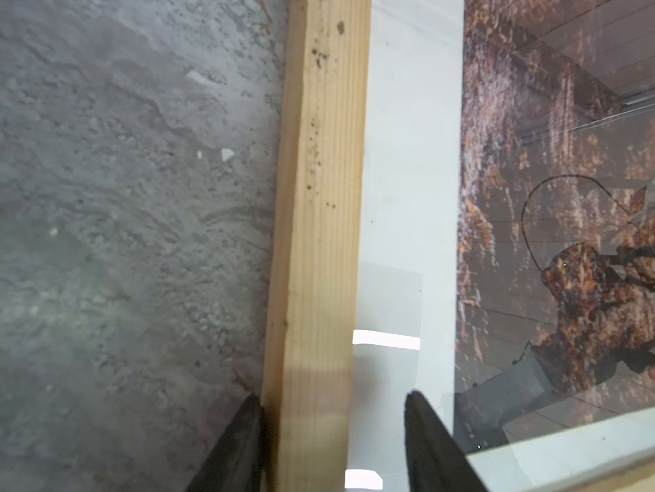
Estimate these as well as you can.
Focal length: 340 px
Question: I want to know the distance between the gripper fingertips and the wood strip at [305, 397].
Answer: 13 mm

